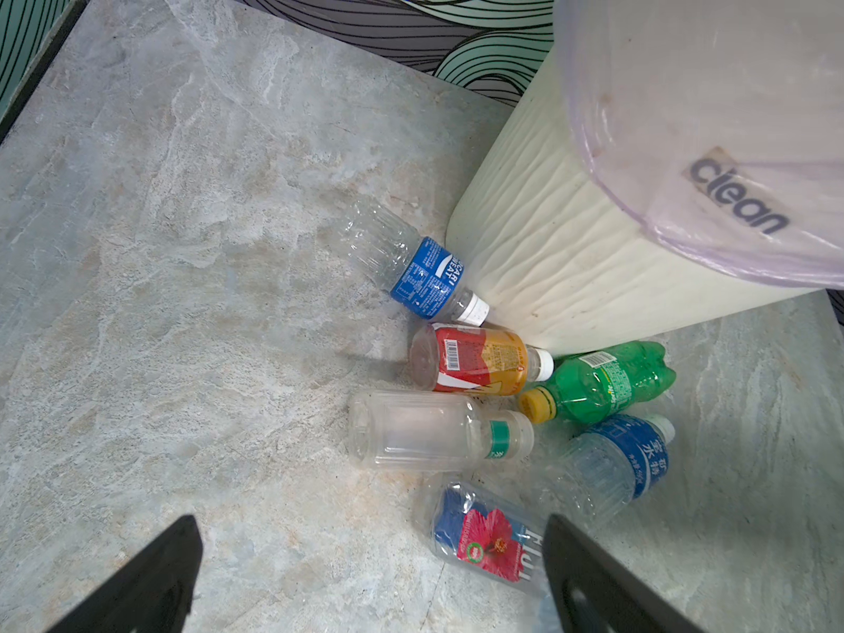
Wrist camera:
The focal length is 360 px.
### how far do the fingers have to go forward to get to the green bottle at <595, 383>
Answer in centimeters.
21

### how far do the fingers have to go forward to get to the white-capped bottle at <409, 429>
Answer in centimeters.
16

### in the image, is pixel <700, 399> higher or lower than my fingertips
Higher.

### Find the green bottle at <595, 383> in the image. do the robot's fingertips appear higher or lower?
Lower.

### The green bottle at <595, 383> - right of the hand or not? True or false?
True.

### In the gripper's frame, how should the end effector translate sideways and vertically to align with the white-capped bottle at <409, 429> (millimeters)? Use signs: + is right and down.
(+33, +115)

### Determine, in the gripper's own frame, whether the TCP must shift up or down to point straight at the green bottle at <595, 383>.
down

